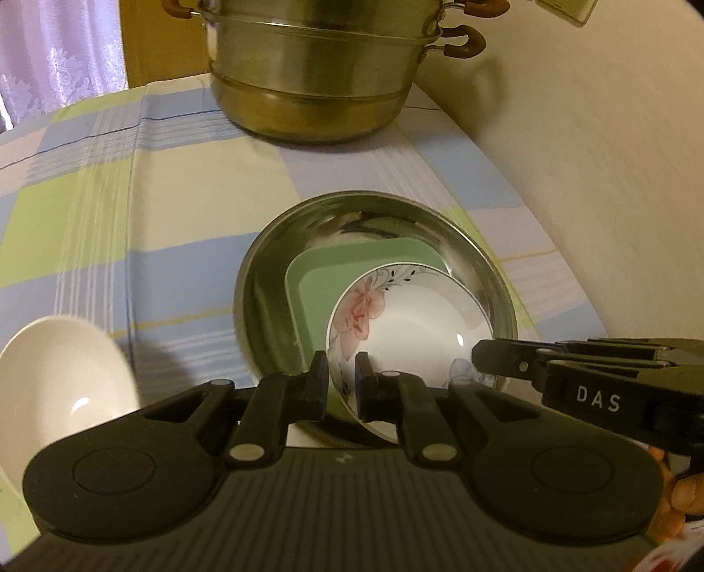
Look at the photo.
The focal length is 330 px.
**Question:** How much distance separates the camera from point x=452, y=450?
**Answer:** 6.0 centimetres

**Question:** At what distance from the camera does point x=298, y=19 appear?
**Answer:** 22.0 centimetres

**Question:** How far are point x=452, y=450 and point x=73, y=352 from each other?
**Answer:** 21.6 centimetres

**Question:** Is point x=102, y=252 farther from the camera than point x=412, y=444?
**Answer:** Yep

